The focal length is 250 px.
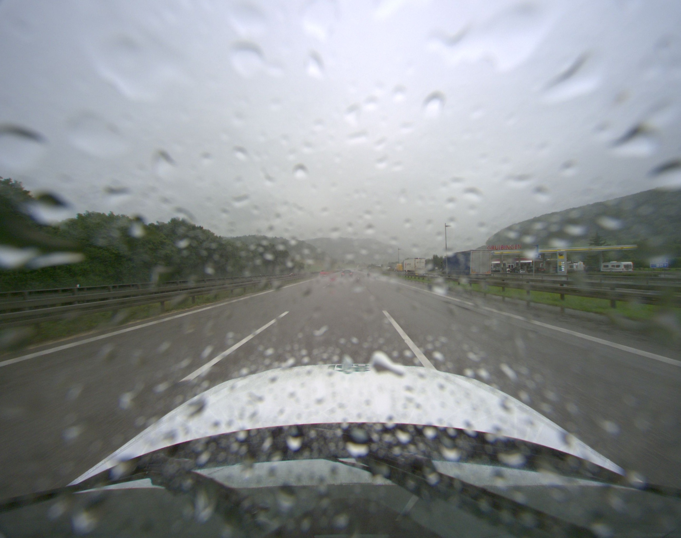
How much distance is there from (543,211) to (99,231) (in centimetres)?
4748

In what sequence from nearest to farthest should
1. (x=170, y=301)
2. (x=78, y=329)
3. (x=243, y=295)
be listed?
1. (x=78, y=329)
2. (x=170, y=301)
3. (x=243, y=295)

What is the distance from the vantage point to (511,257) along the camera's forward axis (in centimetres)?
1906

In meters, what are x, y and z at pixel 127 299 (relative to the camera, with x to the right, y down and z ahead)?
(-7.04, 1.02, 8.22)

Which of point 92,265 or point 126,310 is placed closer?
point 126,310

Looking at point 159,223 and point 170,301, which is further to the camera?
point 159,223

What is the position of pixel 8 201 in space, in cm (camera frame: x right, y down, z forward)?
(-2969, -570, 2247)

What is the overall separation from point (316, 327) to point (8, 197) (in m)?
33.6

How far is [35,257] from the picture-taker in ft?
81.8

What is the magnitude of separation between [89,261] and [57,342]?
33736 millimetres

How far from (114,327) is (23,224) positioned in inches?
1176

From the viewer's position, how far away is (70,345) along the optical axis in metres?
5.42

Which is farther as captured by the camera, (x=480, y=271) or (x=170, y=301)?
(x=480, y=271)

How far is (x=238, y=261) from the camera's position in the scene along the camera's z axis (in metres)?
69.3

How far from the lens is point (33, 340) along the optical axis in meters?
5.83

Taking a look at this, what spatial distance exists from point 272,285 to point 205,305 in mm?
11897

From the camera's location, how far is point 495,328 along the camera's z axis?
620cm

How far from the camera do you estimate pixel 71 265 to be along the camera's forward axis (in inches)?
1111

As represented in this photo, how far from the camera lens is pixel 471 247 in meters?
31.8

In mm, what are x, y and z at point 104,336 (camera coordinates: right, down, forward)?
(-5816, 1652, 6155)

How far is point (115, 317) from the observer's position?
823cm

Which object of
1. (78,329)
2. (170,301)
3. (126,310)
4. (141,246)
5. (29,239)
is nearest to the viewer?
(78,329)

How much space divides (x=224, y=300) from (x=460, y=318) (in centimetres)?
1166
